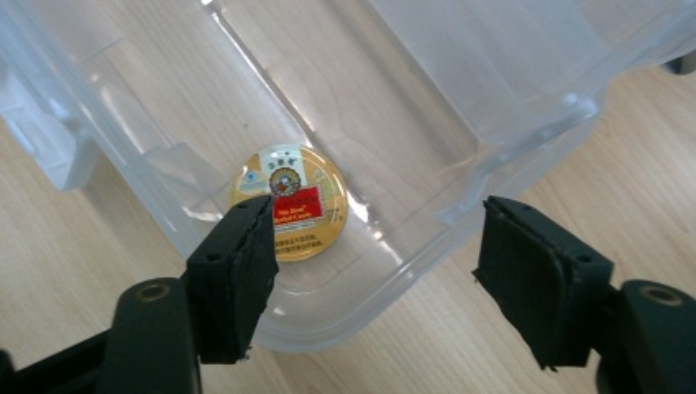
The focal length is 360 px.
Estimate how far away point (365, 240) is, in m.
0.238
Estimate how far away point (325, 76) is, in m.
0.248
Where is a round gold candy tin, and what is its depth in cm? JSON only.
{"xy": [288, 171], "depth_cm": 21.1}
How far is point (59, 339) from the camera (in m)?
0.211
